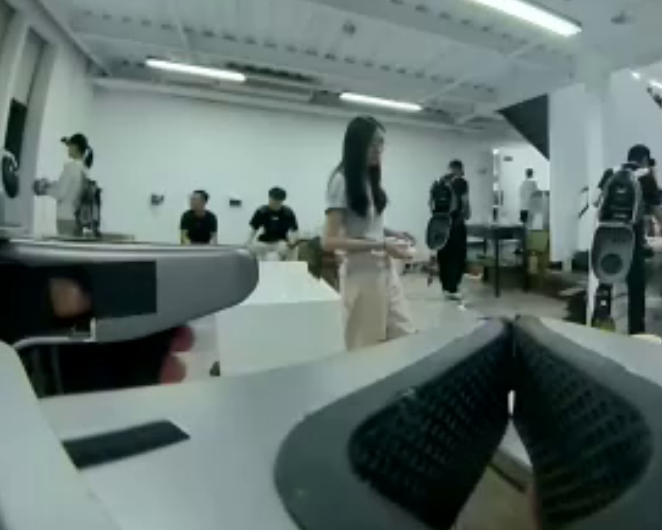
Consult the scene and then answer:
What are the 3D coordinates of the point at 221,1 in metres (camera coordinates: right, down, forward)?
(-1.361, -2.501, 3.443)

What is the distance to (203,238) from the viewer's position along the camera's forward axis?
18.640 feet

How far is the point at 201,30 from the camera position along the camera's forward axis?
13.994 feet

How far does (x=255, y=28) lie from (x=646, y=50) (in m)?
4.50

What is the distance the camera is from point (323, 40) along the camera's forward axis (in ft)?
13.31

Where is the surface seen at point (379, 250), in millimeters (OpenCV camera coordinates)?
(220, -64, 1787)

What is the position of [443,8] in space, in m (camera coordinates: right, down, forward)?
(0.869, -2.360, 2.832)

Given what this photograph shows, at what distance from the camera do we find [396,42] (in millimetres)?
3825

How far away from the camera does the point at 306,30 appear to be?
3.88 m

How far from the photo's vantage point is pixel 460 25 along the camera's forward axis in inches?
120.28

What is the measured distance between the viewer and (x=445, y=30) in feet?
10.06

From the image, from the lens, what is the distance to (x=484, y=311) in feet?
14.54

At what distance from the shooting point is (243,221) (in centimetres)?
650.1
